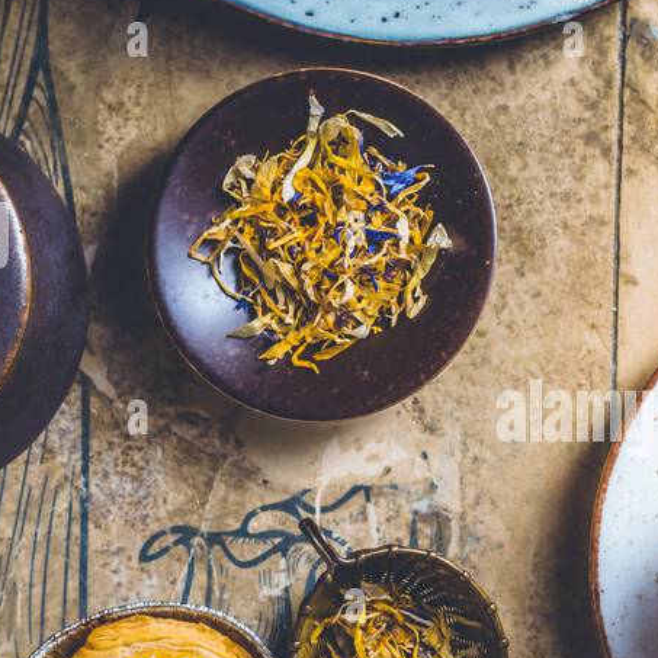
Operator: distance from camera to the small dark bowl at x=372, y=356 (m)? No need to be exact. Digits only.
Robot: 0.47
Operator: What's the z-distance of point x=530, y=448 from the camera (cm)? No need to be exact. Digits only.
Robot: 49
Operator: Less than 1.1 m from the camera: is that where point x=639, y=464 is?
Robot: Yes.
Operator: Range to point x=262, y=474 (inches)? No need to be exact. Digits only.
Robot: 19
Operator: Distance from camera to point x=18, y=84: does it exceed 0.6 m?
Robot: No.
